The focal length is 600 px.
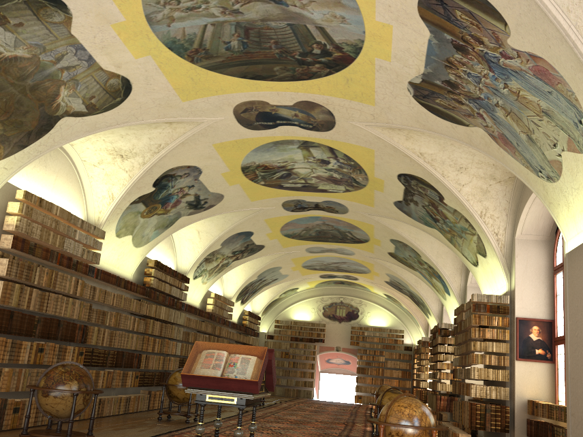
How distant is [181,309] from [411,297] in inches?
587

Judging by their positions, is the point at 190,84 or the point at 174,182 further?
the point at 174,182

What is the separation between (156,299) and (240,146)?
7014mm

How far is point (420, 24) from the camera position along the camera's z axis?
9.31m

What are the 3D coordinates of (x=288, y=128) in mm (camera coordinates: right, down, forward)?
(-77, -2256, 15121)

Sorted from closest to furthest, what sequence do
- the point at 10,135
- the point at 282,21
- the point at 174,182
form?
the point at 282,21, the point at 10,135, the point at 174,182

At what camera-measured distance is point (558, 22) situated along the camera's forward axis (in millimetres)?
7335

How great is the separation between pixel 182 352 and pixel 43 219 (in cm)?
1141

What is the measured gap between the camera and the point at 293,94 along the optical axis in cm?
1327

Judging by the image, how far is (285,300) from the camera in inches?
1615

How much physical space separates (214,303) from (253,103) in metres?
15.4

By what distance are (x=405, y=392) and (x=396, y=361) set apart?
7.09ft

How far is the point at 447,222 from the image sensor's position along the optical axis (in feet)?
56.3

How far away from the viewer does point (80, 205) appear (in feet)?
53.1

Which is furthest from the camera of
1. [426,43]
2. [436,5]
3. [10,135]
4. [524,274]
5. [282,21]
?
[524,274]

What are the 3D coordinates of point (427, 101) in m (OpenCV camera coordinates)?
(2.58, -2.22, 11.51)

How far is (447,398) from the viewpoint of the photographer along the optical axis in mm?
21424

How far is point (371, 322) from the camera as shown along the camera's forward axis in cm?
3991

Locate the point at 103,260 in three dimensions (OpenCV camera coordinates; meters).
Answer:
(-5.45, 1.21, 17.42)

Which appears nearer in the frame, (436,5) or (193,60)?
(436,5)

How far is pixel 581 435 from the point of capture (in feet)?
29.8

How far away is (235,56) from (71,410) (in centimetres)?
708

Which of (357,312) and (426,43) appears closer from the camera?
(426,43)
